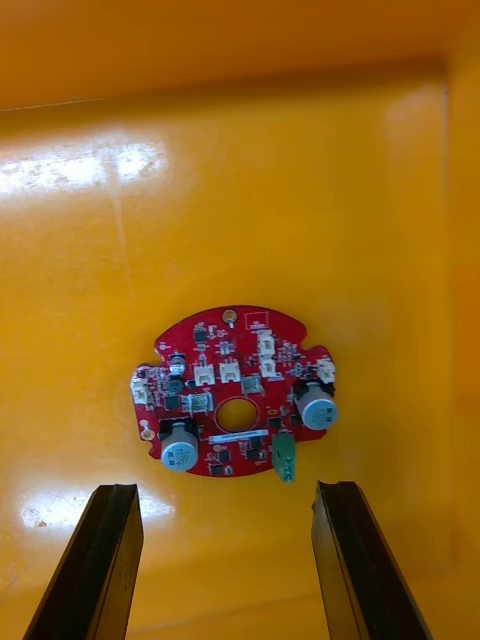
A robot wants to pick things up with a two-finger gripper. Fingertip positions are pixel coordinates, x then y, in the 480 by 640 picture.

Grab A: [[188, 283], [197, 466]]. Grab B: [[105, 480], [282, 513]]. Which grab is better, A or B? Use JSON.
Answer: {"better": "A", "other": "misses"}

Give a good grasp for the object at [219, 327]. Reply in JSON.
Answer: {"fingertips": [[244, 467], [334, 328]]}

